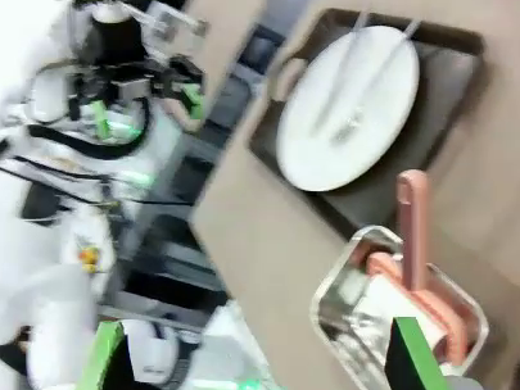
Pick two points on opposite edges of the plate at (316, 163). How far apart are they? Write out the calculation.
True size ~ 26.5 cm
Edges: (297, 188), (398, 30)
Size in pixels = sqrt((398 - 297)**2 + (188 - 30)**2) = 188 px
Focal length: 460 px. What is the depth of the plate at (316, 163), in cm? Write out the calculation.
Depth = focal length * true size / size in pixels = 460 * 26.5 / 188 = 64.8 cm
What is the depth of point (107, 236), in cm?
203.6
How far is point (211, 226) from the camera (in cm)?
87.4
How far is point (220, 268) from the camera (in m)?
0.787
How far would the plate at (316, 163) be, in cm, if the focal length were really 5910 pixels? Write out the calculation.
Depth = focal length * true size / size in pixels = 5910 * 26.5 / 188 = 833.1 cm
